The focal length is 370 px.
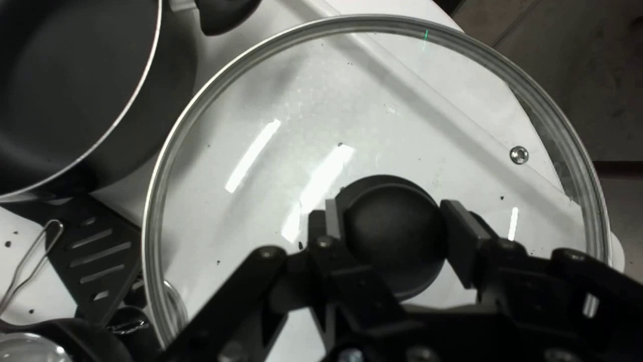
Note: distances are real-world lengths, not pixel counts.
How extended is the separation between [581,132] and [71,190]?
1280 millimetres

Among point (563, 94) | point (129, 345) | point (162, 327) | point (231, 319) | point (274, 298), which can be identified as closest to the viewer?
point (231, 319)

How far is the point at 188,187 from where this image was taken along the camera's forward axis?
0.329m

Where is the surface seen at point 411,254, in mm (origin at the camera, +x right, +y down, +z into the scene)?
(38, 31, 159)

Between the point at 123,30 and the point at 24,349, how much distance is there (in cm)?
27.2

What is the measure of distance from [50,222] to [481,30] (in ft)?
3.883

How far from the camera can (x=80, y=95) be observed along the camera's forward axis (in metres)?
0.339

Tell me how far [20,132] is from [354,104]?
30.5cm

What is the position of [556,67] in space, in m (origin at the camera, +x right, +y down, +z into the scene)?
(0.708, -0.347, 1.115)

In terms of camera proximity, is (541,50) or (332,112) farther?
(541,50)

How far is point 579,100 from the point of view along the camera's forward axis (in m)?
1.109

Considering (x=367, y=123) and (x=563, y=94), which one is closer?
(x=367, y=123)

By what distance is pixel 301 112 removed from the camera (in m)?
0.333

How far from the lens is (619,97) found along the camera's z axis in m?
1.111

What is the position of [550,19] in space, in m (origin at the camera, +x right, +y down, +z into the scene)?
(0.695, -0.495, 1.126)

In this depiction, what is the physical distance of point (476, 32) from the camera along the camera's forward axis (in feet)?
3.672

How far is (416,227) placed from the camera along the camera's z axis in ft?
0.528

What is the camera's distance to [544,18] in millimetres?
1126

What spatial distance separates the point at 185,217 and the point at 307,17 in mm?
209

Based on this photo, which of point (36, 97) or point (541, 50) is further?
point (541, 50)

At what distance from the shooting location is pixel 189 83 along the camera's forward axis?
0.961 feet

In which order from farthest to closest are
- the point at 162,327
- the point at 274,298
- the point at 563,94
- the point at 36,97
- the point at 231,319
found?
the point at 563,94 > the point at 36,97 > the point at 162,327 > the point at 274,298 > the point at 231,319

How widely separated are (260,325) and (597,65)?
1380 mm
